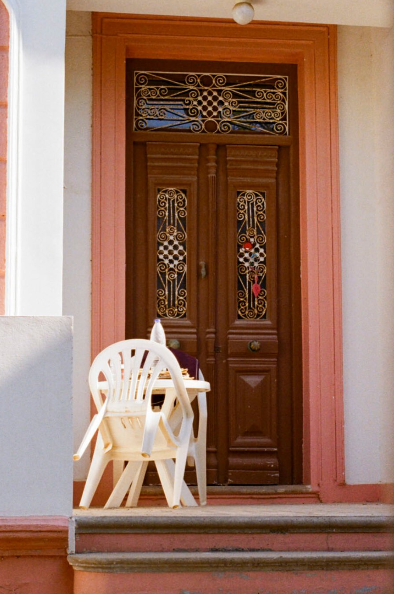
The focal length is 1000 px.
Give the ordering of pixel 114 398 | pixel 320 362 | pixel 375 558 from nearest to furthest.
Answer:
pixel 375 558
pixel 114 398
pixel 320 362

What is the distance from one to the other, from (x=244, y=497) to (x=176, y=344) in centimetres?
113

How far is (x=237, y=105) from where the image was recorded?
22.9 feet

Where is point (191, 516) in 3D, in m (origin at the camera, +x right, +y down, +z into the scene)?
(-0.02, 0.92, 4.16)

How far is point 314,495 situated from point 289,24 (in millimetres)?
3165

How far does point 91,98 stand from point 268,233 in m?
1.50

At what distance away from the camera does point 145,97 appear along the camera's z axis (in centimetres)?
686

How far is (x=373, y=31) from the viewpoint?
268 inches

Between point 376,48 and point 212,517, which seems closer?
point 212,517

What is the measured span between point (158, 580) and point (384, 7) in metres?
3.95

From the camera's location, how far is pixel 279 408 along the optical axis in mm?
6817

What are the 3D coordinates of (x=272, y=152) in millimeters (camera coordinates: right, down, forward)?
(518, -995, 6961)

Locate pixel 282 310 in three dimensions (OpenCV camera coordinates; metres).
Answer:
(0.59, 0.09, 6.87)

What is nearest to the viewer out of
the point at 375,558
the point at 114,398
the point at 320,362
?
the point at 375,558

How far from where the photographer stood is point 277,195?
697 cm

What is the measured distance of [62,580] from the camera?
4.15m

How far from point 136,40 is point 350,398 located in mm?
2775

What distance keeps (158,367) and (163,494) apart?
1.32 meters

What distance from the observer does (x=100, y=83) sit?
6640mm

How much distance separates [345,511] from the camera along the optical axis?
4838 millimetres

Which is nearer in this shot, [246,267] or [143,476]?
[143,476]

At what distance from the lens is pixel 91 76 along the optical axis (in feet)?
21.8

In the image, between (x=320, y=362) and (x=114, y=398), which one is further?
(x=320, y=362)
